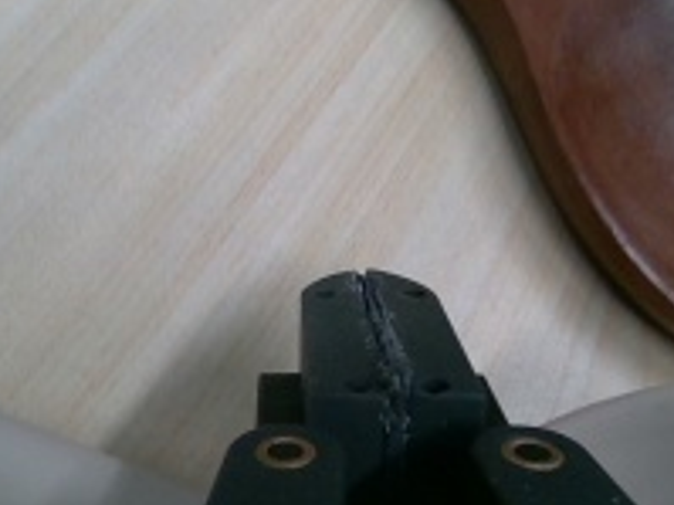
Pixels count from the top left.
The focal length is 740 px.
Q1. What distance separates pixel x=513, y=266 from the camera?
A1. The depth is 13.8 cm.

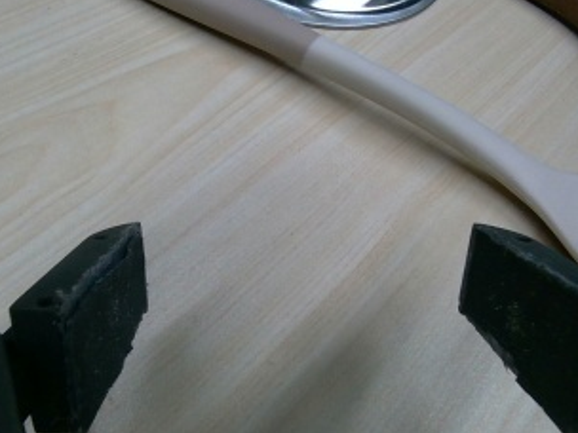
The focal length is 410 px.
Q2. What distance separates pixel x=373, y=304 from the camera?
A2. The depth is 13.0 cm.

